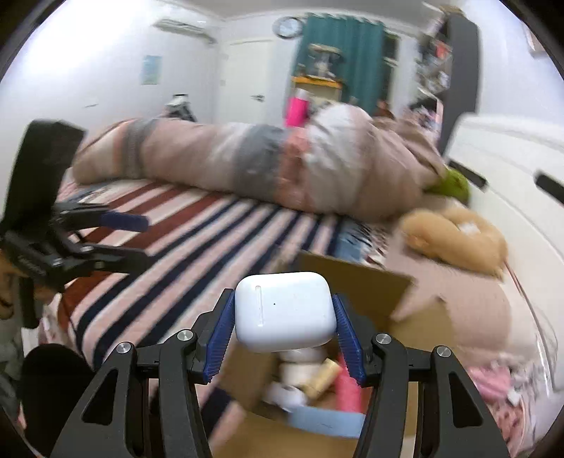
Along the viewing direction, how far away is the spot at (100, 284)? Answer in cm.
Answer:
The spot at (100, 284) appears at a camera distance of 32.5 cm.
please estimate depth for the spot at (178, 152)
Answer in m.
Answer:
Looking through the camera, the spot at (178, 152) is about 0.650 m away.
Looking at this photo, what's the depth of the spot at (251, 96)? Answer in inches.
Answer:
The camera sees the spot at (251, 96) at a depth of 109.9 in.
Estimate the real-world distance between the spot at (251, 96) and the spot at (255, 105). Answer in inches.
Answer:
The vector from the spot at (251, 96) to the spot at (255, 105) has a length of 7.0 in.
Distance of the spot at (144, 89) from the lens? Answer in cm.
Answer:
In this image, the depth of the spot at (144, 89) is roughly 174.4 cm.
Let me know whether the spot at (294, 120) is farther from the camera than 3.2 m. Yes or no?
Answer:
No.
